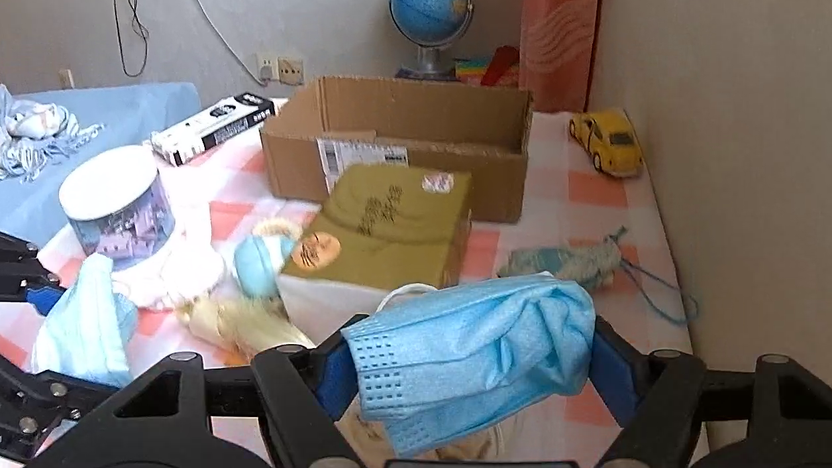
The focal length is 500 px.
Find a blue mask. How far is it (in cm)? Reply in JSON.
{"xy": [452, 361], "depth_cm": 11.5}
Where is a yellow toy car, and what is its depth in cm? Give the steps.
Position in the image: (606, 134)
Endpoints: (586, 150), (635, 134)
Size in pixels = √((635 - 586)² + (150 - 134)²) = 52 px
True size ≈ 5.3 cm
Distance from the camera = focal length · true size / size in pixels = 500 · 5.3 / 52 = 51.0 cm
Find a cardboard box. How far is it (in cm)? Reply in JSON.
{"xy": [338, 122], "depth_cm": 51.6}
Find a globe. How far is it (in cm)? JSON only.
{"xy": [430, 5], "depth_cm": 111.0}
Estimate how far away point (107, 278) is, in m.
0.18
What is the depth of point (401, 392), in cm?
11.1
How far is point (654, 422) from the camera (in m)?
0.07
